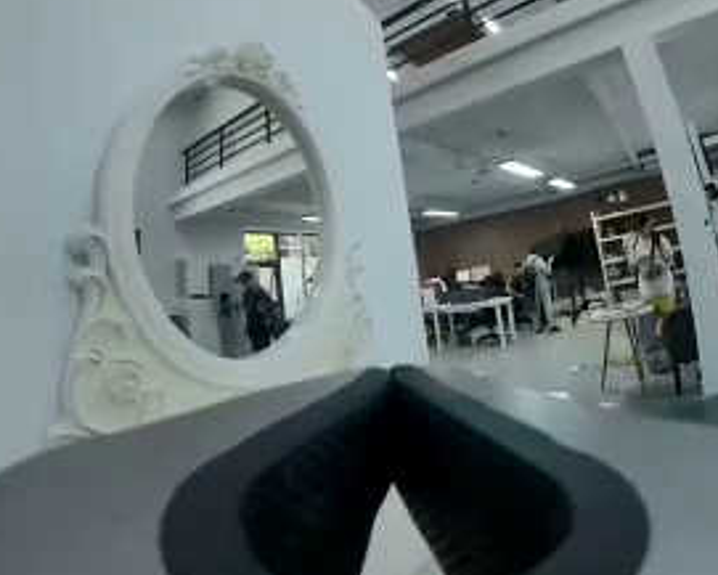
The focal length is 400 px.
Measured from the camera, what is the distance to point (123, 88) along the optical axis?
609mm

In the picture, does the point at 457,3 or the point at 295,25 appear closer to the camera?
the point at 295,25

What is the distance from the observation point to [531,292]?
6270mm

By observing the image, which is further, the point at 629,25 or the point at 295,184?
the point at 629,25

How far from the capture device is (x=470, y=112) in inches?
127.56

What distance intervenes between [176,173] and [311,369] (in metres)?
0.472

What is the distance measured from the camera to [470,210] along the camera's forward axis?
6.626m

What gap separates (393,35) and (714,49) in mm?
3135

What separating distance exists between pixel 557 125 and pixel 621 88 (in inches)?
42.80

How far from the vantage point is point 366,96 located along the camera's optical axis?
3.822 ft

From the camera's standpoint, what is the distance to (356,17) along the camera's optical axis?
1.163 m

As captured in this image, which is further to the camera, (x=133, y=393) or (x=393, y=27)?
(x=393, y=27)

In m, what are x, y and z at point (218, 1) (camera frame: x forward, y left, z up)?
(0.751, 0.350, 0.649)

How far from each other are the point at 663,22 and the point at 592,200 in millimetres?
4761

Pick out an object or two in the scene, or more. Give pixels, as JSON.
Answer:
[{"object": "mirror", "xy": [215, 263]}]

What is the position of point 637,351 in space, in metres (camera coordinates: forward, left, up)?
(3.179, -2.399, -0.688)

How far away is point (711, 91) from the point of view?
3.025m

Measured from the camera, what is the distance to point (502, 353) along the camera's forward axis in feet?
18.336
